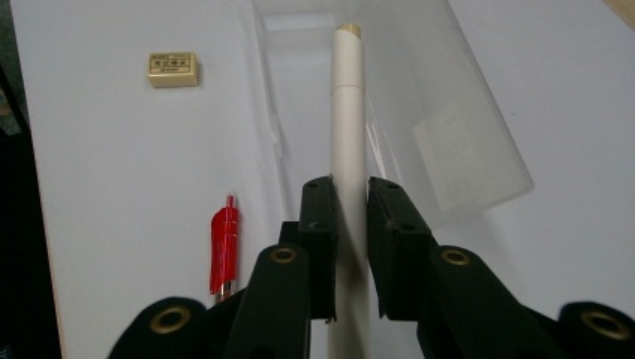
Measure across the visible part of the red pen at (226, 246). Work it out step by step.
Actual size ≈ 1.5 cm
Edges: (212, 246), (238, 247)
Size in pixels = √((238 - 212)² + (247 - 246)²) = 26 px
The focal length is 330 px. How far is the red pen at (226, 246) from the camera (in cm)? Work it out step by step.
Distance = focal length × actual size / size in pixels = 330 × 1.5 / 26 = 19.0 cm
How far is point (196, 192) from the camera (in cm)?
21.0
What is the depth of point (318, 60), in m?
0.261
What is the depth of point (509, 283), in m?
0.205
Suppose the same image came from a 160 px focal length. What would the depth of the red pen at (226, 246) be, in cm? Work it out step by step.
Distance = focal length × actual size / size in pixels = 160 × 1.5 / 26 = 9.2 cm
